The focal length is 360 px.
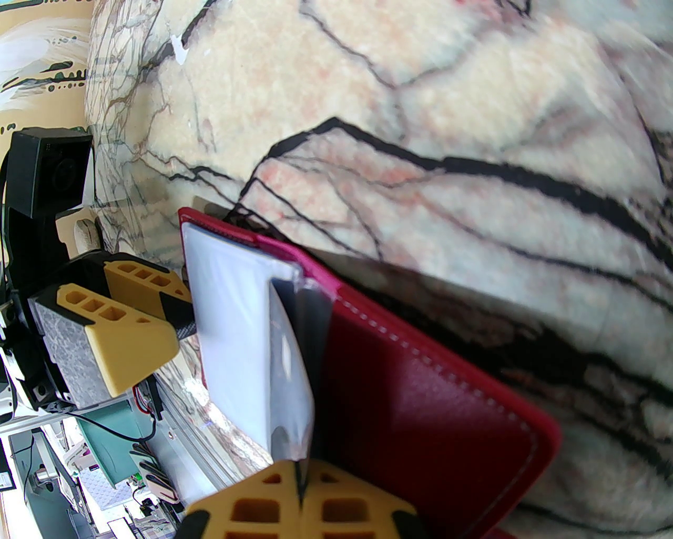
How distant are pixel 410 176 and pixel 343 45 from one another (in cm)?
3.7

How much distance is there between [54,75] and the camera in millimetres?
455

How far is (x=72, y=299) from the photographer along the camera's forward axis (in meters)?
0.137

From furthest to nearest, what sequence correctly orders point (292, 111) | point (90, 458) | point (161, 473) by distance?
1. point (90, 458)
2. point (161, 473)
3. point (292, 111)

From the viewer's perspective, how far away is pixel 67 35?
0.436m

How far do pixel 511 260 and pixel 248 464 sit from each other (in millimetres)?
188

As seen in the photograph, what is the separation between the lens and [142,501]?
2.821m

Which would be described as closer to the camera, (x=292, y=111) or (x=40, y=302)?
(x=292, y=111)

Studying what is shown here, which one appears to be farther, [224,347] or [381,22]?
[224,347]

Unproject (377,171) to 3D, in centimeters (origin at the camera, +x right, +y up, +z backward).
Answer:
(1.6, 2.2, -7.4)

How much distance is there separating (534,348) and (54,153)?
0.642 feet

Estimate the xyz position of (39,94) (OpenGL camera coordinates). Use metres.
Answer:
(-0.505, 0.339, -0.448)

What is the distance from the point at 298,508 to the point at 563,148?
0.277 ft

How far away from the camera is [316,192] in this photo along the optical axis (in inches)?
3.59

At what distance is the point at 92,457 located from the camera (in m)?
1.006

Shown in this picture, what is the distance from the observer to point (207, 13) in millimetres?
113

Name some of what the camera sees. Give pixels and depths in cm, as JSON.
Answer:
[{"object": "red cover", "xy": [420, 409], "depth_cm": 6.8}]

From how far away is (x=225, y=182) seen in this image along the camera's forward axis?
4.98 inches
